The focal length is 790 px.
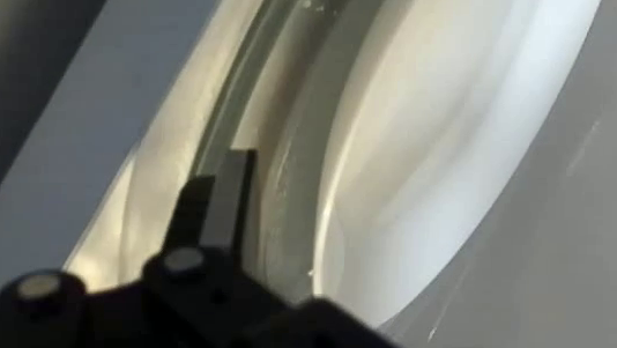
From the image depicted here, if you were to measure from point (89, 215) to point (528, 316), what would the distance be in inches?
11.36

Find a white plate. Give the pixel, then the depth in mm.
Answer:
(477, 45), 288 mm

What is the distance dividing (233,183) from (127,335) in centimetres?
3.8

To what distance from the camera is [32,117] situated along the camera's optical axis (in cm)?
19.7

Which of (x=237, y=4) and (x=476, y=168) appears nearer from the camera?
(x=237, y=4)

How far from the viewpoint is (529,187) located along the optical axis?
409 mm

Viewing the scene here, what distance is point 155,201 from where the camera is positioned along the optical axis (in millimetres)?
179

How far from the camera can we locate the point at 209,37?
16.7 cm

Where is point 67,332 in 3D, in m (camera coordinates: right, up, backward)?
(-0.030, -0.019, -0.102)

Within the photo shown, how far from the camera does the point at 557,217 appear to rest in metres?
0.40

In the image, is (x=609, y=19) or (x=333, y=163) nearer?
(x=333, y=163)

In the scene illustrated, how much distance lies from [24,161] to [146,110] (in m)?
0.03

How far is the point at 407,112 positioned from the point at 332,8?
0.287 ft

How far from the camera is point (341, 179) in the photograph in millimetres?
218

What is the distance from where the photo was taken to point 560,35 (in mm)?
310

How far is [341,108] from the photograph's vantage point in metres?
0.20

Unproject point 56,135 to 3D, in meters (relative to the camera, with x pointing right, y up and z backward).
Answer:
(-0.056, 0.009, -0.176)

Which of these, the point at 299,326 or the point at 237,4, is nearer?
the point at 299,326
